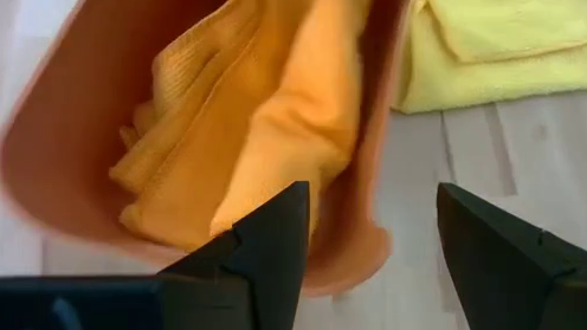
Tell me how to nudge the arm so it's aiming right at the salmon basket @ (88, 81). Give it in centimetres. Tell me briefly. -> The move is 12.3 centimeters left and 1.8 centimeters up.
How far past the fingertips, in the pointing direction, is the salmon basket @ (88, 81) (centimetres)? Tell me briefly. -> Still 7.1 centimeters.
